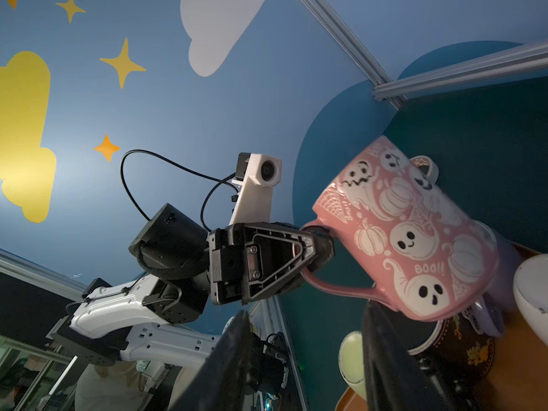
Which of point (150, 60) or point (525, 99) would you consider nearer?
point (525, 99)

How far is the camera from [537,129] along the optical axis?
0.34 m

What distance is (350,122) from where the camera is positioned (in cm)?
70.9

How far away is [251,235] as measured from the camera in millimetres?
225

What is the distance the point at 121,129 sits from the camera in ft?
2.09

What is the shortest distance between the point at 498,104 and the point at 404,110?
281 millimetres

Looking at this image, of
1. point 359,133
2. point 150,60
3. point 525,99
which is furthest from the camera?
point 359,133

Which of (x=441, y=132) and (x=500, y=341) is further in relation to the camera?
(x=441, y=132)

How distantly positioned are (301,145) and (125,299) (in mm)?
554

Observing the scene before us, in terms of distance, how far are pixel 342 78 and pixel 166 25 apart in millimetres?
487

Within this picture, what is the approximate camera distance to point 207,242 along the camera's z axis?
10.82 inches

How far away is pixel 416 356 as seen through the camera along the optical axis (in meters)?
0.24

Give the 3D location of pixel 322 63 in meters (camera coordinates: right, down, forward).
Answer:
(0.145, -0.390, 0.647)

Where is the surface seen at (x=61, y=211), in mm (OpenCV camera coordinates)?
(-570, 12, 679)

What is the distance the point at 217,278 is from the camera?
0.727 ft

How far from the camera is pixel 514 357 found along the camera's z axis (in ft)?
0.83

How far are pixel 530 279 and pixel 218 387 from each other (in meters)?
0.28

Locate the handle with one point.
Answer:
[342, 291]
